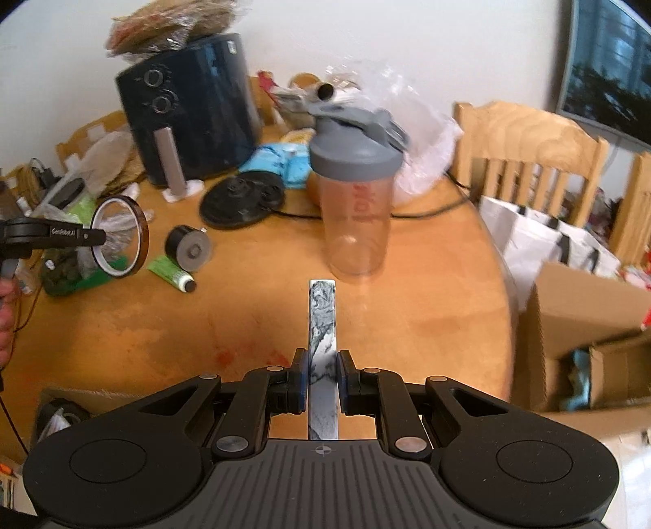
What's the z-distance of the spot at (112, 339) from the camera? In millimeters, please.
342 mm, roughly.
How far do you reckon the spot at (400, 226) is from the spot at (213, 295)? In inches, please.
roughly 10.9 in
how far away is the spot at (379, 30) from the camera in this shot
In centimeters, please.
Approximately 59.6 cm.
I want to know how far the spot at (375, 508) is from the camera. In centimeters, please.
Its depth is about 4.0 cm.
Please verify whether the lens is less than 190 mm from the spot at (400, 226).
no
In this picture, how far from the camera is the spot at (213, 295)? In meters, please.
Maybe 0.376 m.
